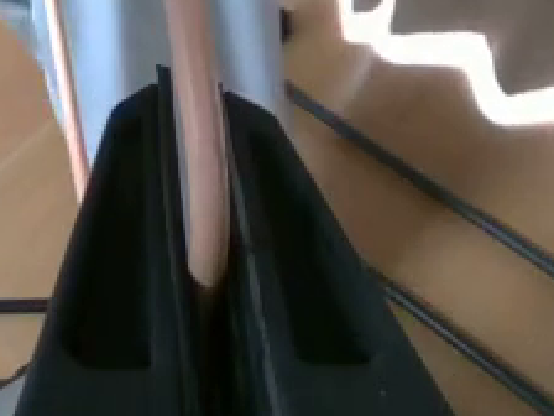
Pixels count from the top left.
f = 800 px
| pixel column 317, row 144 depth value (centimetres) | 119.7 |
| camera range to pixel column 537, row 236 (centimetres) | 113.2 |
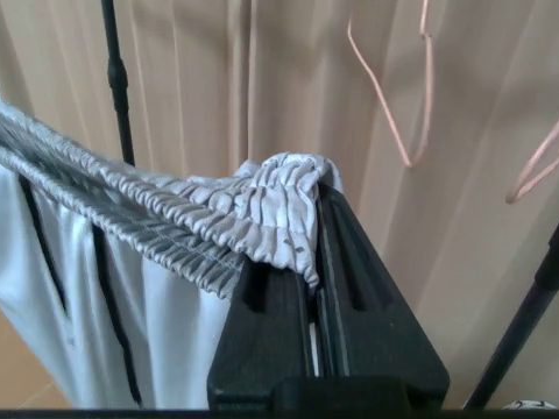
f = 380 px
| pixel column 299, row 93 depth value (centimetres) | 76.8 |
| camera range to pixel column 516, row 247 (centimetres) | 71.8 |
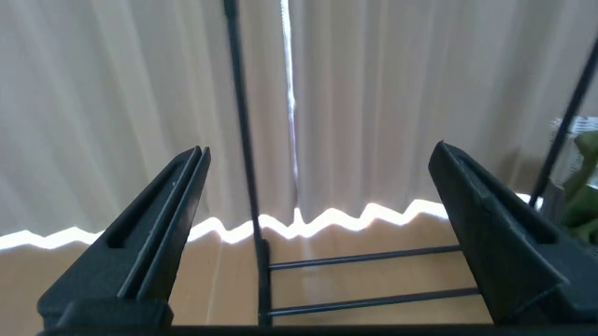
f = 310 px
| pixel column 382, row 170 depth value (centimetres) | 109.4 |
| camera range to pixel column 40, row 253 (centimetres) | 118.3 |
